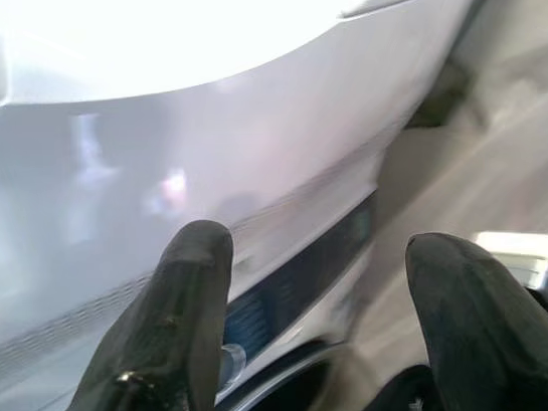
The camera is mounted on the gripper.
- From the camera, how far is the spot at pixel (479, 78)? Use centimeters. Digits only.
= 44.3
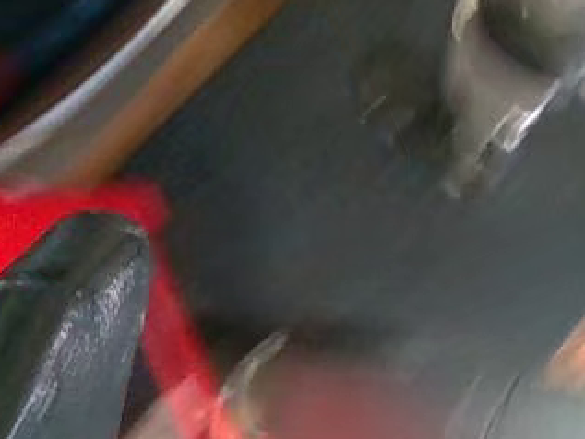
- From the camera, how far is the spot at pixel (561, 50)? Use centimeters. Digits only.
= 46.4
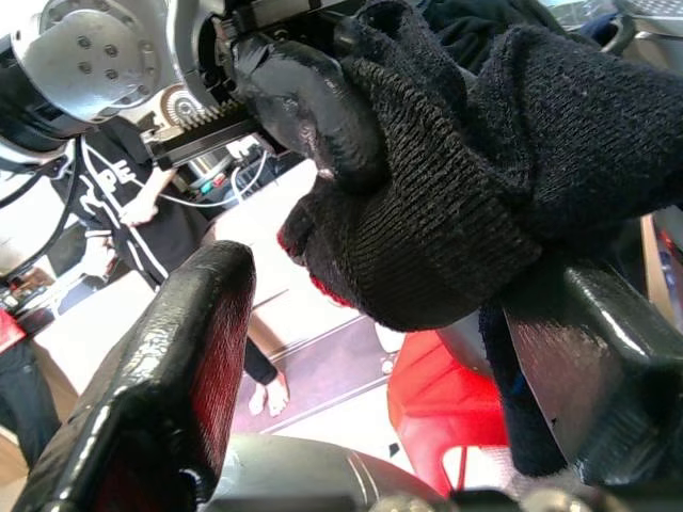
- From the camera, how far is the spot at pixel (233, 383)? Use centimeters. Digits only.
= 7.8
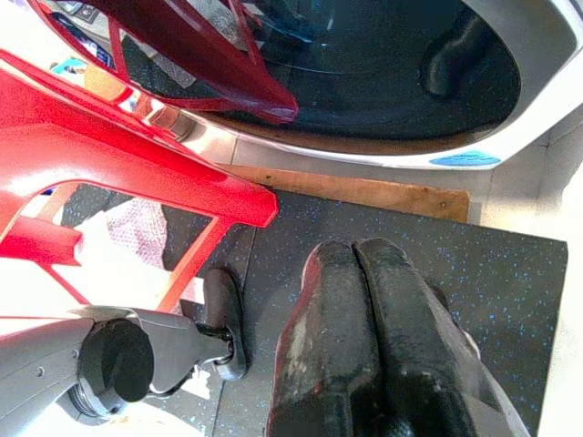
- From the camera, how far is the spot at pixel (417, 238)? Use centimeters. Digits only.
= 60.7
